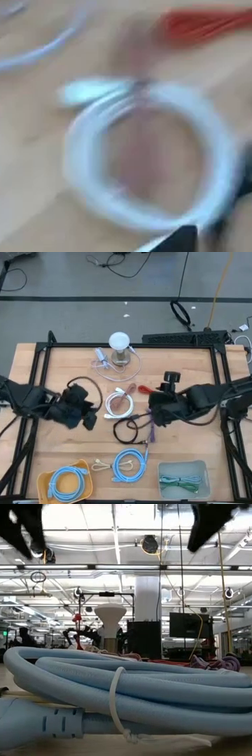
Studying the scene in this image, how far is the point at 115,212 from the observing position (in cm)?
30.8

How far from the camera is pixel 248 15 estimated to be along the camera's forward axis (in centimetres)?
42.3

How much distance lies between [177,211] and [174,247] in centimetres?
25.6

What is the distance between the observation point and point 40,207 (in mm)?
332

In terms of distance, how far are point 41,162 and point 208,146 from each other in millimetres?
136

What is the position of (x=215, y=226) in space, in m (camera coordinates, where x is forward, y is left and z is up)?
(0.332, -0.071, -0.080)

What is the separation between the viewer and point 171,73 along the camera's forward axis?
0.40 meters

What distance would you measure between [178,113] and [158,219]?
0.356ft

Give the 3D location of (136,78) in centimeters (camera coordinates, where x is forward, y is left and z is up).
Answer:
(39.0, -1.1, 4.1)

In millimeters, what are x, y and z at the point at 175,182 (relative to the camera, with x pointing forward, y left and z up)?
(351, -41, -46)

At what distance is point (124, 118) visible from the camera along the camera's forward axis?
1.220 ft

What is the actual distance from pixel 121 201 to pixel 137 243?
4.0 centimetres

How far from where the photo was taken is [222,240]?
333 millimetres

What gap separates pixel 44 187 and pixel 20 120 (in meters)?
0.06

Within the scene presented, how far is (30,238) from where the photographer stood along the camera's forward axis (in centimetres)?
32.2

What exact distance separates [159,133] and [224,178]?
7.1 cm

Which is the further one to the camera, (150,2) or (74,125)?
(150,2)

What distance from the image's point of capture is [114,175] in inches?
13.72

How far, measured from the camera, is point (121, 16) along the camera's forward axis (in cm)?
41.7
